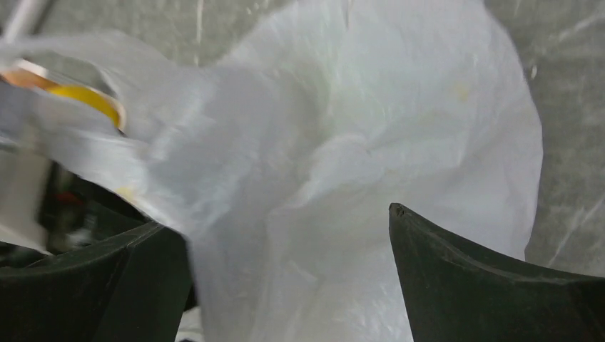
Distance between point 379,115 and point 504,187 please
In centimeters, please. 11.4 cm.
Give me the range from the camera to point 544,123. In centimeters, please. 23.5 cm.
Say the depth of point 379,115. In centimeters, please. 27.4 cm.
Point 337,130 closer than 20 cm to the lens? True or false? False.
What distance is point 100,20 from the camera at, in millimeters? 436 mm.
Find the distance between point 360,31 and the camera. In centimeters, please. 28.1 cm.
